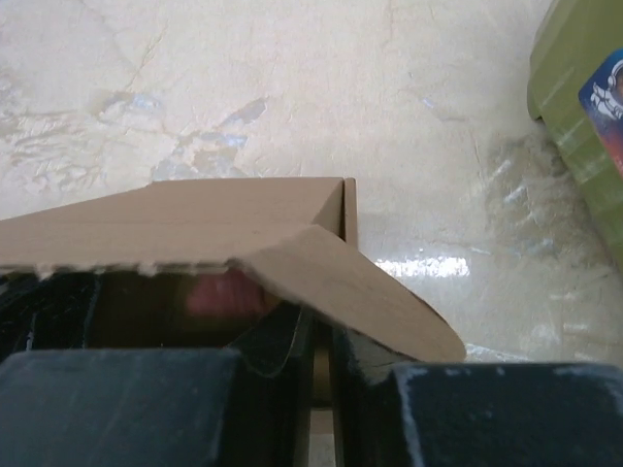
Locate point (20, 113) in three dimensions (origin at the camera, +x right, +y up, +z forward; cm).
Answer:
(-21.0, 8.6, 29.6)

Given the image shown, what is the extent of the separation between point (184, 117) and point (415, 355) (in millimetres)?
248

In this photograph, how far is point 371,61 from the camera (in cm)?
26.8

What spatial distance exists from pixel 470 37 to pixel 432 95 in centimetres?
4.9

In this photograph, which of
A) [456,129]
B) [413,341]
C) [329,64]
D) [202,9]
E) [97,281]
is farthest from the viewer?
[202,9]

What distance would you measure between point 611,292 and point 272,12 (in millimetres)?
279

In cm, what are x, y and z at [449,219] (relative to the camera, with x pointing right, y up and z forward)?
(8.2, 0.9, 23.9)

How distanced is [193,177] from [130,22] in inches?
5.43

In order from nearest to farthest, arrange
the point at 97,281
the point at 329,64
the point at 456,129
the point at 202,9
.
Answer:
1. the point at 97,281
2. the point at 456,129
3. the point at 329,64
4. the point at 202,9

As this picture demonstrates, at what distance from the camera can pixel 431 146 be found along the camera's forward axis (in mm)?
250

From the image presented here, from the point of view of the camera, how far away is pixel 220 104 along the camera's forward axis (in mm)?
276

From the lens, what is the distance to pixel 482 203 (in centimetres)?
23.8

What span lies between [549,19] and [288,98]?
6.05 inches

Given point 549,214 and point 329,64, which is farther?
point 329,64

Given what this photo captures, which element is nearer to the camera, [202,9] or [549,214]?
[549,214]

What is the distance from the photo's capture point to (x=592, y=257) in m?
0.223

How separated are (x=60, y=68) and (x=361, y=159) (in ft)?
0.764

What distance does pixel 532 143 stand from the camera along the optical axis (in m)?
0.242

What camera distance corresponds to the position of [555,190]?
0.766ft

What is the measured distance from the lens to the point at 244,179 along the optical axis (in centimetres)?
25.2

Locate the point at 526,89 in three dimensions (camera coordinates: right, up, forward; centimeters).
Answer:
(13.6, 9.1, 25.0)

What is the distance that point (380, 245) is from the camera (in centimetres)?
24.1

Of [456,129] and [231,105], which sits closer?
[456,129]
